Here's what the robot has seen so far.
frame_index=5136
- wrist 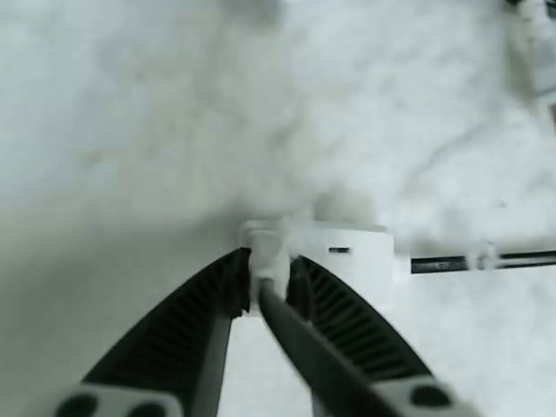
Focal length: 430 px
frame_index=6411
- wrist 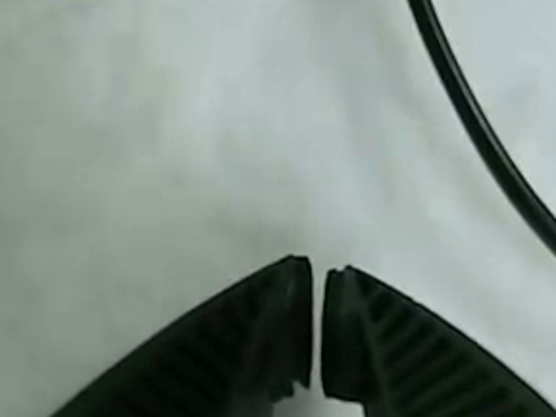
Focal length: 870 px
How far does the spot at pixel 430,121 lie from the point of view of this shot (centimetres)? ~16.3 cm
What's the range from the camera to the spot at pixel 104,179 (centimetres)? ~16.5 cm
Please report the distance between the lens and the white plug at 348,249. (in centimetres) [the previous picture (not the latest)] ~14.2 cm
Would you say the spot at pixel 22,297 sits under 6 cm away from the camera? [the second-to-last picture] No
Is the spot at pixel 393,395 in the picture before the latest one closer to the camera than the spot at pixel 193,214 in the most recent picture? Yes
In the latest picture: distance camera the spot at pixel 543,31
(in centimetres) ~16.4 cm
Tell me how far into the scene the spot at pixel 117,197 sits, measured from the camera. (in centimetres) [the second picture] ~16.5 cm
